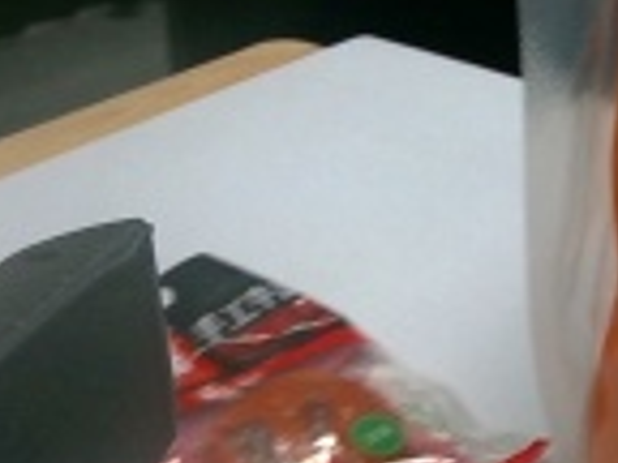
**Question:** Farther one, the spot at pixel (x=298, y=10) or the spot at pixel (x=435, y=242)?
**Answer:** the spot at pixel (x=298, y=10)

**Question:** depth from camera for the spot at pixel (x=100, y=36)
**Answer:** 2.58 meters

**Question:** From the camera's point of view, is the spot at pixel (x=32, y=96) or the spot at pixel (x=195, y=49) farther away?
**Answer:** the spot at pixel (x=32, y=96)

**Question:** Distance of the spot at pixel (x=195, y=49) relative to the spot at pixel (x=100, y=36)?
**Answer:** 1.05 meters

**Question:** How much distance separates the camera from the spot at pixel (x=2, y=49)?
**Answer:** 2.52 meters

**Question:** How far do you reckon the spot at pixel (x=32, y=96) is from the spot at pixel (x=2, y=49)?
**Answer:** 0.33 meters

